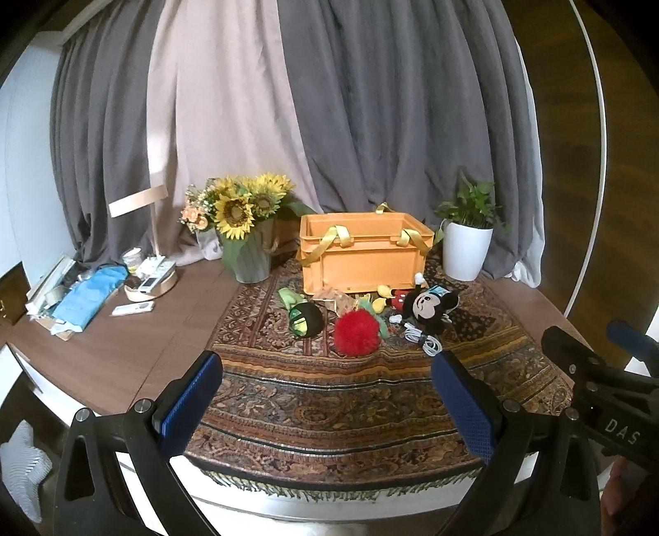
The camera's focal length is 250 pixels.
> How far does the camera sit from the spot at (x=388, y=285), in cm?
Looks like 58.1 cm.
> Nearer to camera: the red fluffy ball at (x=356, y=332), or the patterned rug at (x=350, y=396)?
The patterned rug, it seems.
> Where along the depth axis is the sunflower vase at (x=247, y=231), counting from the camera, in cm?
Roughly 48.8 cm.
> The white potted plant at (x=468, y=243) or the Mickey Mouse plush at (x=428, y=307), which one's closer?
The Mickey Mouse plush, by the look of it.
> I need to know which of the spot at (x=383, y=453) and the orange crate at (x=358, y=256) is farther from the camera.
The orange crate at (x=358, y=256) is further.
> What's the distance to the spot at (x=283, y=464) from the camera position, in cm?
Somewhere near 24.6 cm.
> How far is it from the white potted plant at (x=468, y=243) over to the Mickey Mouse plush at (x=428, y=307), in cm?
~24.2 cm
